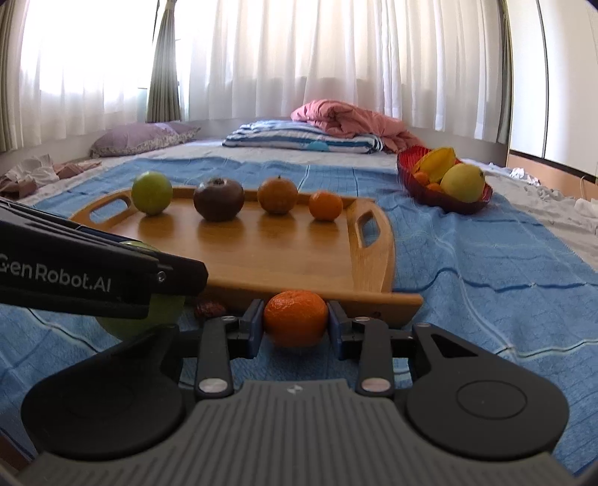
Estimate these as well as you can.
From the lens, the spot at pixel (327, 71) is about 59.0in away.
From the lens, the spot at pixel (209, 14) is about 53.7in away.
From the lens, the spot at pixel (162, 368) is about 2.5in away.
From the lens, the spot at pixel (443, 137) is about 59.2in away.
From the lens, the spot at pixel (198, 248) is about 10.5in away.
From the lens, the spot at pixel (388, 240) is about 9.1in away.
